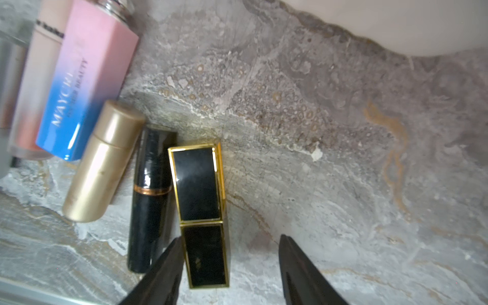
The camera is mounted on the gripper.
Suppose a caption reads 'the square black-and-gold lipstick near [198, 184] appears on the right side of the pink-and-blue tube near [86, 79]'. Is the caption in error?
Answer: No
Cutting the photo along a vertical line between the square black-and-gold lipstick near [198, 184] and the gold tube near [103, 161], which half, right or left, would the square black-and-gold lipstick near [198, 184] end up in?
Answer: Right
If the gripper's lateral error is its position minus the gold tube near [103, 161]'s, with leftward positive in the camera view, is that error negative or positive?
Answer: Negative
